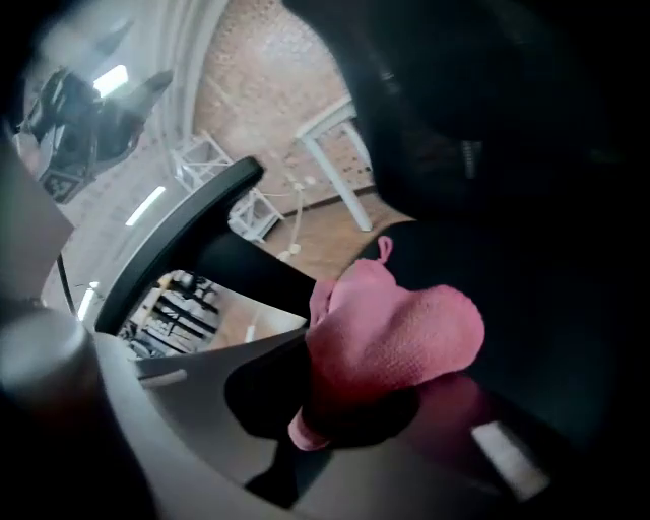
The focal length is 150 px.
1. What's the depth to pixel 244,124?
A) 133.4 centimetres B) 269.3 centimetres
A
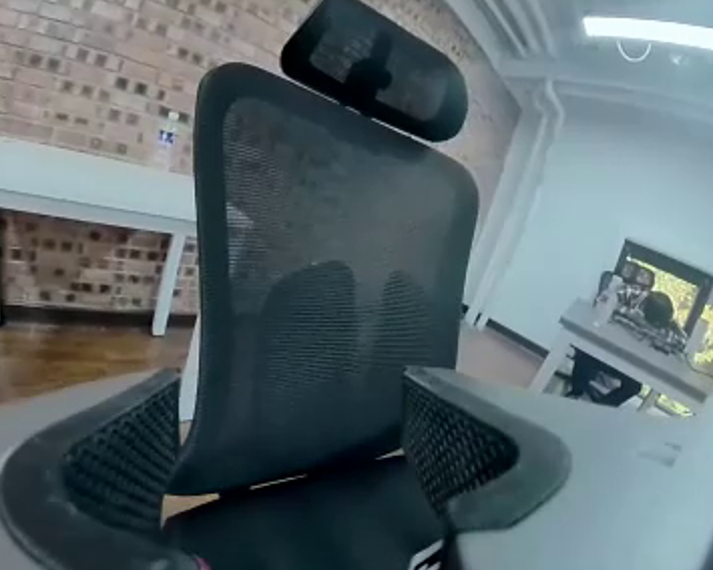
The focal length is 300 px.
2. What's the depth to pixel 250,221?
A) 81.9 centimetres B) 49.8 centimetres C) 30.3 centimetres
C
